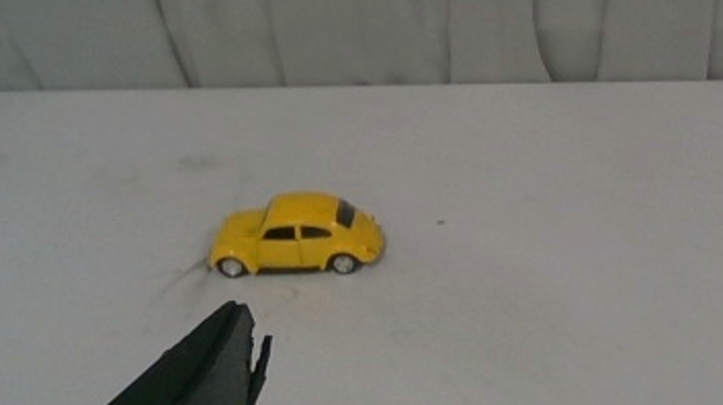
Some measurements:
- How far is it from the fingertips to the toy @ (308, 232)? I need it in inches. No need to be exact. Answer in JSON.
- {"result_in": 15}
